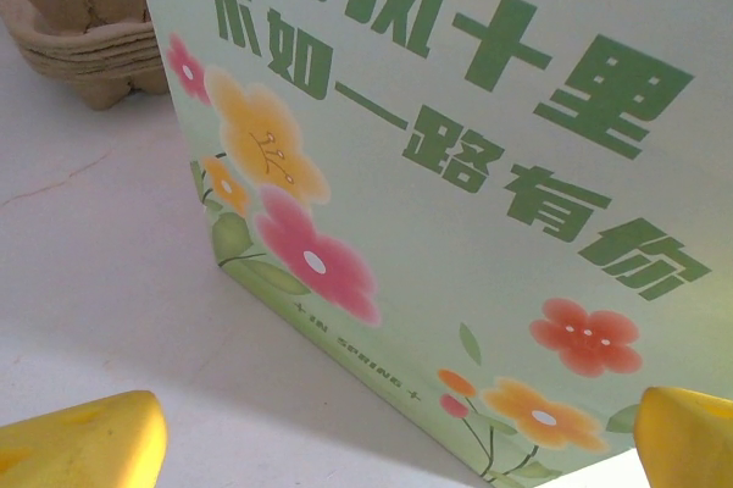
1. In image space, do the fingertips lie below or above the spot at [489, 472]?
above
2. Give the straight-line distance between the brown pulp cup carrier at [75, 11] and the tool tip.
0.391 m
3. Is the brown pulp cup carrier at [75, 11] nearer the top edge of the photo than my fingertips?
yes
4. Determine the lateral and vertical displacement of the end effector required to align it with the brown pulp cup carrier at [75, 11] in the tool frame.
0.232 m left; 0.070 m up
